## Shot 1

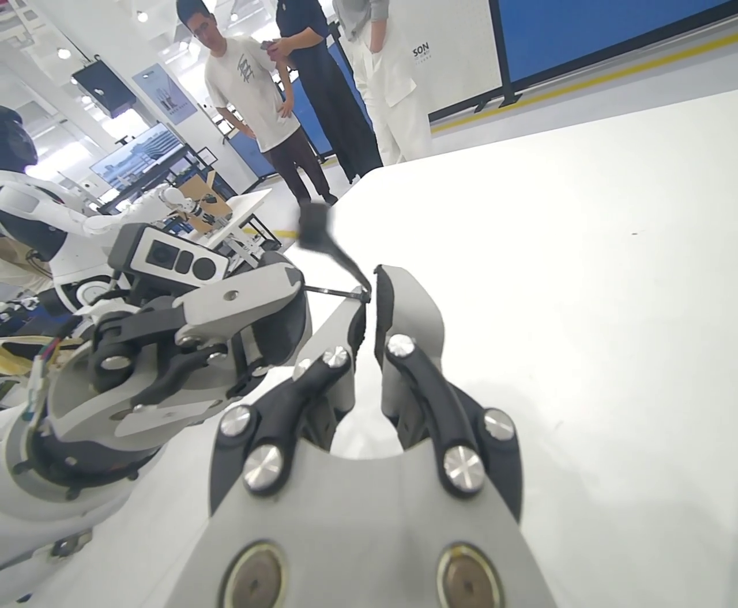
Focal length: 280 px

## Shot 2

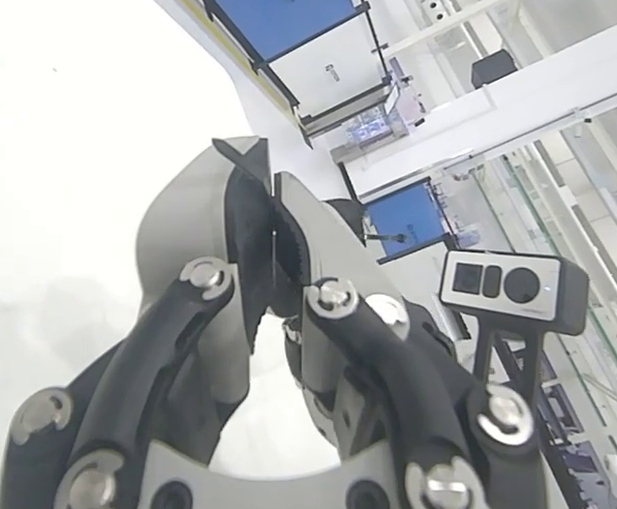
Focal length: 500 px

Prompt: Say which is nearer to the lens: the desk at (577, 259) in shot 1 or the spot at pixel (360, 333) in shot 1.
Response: the spot at pixel (360, 333) in shot 1

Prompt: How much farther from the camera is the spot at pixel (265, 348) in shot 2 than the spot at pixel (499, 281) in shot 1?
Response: 235 mm

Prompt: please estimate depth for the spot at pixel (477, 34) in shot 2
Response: 4530 mm

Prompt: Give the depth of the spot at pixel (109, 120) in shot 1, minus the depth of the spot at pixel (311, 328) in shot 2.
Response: 3316 mm

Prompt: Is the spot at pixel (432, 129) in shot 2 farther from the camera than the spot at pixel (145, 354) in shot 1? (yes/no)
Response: yes

